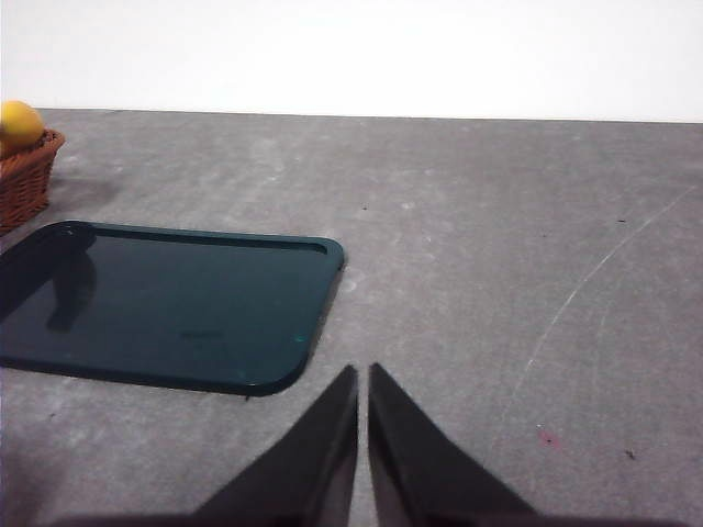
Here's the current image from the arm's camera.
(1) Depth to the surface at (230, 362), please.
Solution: 29.3 cm.
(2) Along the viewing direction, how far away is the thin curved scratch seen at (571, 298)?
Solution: Roughly 34.3 cm from the viewpoint.
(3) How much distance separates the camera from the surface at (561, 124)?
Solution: The surface at (561, 124) sits about 64.9 cm away.
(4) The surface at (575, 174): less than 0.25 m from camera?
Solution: No
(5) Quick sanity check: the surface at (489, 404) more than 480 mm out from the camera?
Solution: No
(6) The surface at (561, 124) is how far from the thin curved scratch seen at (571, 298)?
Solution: Somewhere around 38.6 cm.
